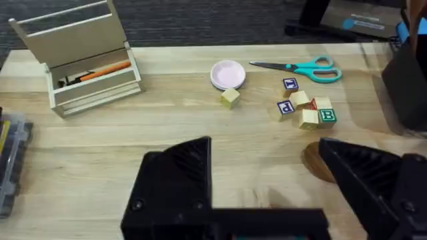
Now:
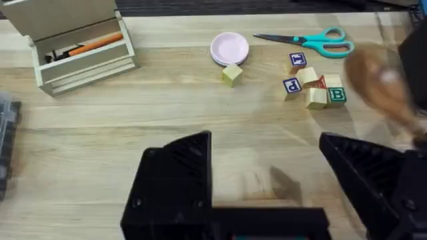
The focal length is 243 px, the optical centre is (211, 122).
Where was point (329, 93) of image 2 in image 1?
[320, 114]
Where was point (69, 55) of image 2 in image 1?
[80, 80]
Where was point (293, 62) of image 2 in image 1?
[286, 86]
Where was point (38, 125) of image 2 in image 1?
[47, 145]
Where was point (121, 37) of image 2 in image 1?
[129, 65]
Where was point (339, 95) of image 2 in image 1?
[330, 115]
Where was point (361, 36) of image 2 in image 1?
[347, 63]
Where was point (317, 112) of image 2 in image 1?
[310, 132]
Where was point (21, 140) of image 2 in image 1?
[31, 158]
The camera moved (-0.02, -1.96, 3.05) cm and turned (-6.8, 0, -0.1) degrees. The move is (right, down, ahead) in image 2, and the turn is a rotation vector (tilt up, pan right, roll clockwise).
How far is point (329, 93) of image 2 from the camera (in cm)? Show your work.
Match in image 1: (320, 114)
Lens distortion: small
Corrected for the turn = (320, 114) rotated by (6.8, 0, 0.1) degrees = (321, 85)
Parallax in x = 321 − 329 = -8 px, too small to triangulate
Depth by eye ≈ 45.1 cm
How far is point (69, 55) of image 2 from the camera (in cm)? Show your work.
Match in image 1: (80, 80)
Lens distortion: small
Corrected for the turn = (80, 80) rotated by (6.8, 0, 0.1) degrees = (76, 49)
Parallax in x = 76 − 69 = 7 px, too small to triangulate
Depth by eye ≈ 51.8 cm
